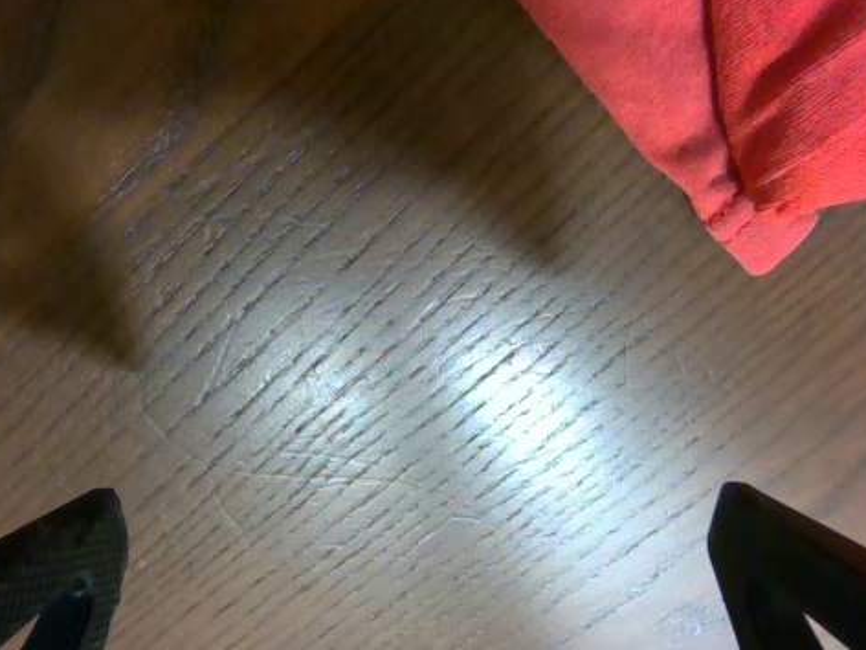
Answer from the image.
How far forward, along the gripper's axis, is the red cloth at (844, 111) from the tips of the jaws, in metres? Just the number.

0.029

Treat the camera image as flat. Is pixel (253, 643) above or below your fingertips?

below

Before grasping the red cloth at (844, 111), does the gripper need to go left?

no

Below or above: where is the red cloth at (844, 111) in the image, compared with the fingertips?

above

